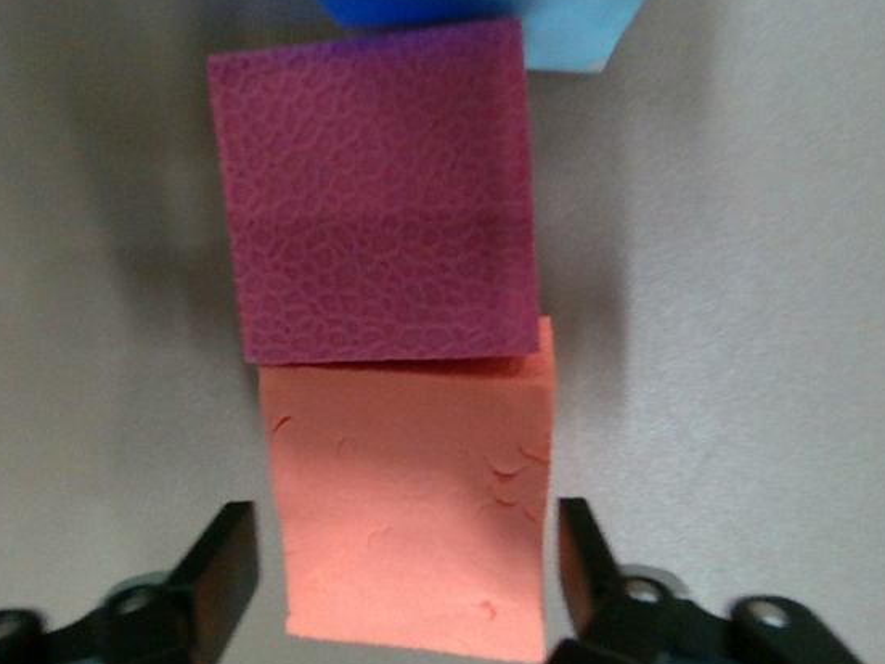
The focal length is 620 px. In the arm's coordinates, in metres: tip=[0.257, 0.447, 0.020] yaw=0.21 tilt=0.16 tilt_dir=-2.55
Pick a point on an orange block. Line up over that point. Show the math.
Orange block: pixel (408, 520)
Going straight down, the gripper lands at: (407, 516)
Error right in the image: about 0.007 m
Error up in the image: about 0.017 m
Image right, in the arm's axes = (cos(yaw), sin(yaw)) = (cos(0.21), sin(0.21)) = (0.978, 0.208)
Image up, in the arm's axes = (-sin(yaw), cos(yaw)) = (-0.208, 0.978)
Move = error right * image right + error up * image up = 0.007 * (0.978, 0.208) + 0.017 * (-0.208, 0.978) = (0.003, 0.018) m
New position = tip + move = (0.257, 0.447) + (0.003, 0.018) = (0.260, 0.465) m
Length of the move = sqrt(0.003^2 + 0.018^2) = 0.018 m
Lined up before moving (within 0.02 m)? 0.018 < 0.02, so yes
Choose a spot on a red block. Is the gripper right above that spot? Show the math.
Red block: pixel (370, 196)
Going straight down, the gripper lands at: (407, 516)
Error right in the image: about 0.000 m
Error up in the image: about 0.085 m
Image right, in the arm's axes = (cos(yaw), sin(yaw)) = (cos(0.21), sin(0.21)) = (0.978, 0.208)
Image up, in the arm's axes = (-sin(yaw), cos(yaw)) = (-0.208, 0.978)
Move = error right * image right + error up * image up = 0.000 * (0.978, 0.208) + 0.085 * (-0.208, 0.978) = (-0.018, 0.083) m
New position = tip + move = (0.257, 0.447) + (-0.018, 0.083) = (0.239, 0.530) m
Length of the move = sqrt((-0.018)^2 + 0.083^2) = 0.085 m
Lined up (within 0.02 m)? 0.085 >= 0.02, so no
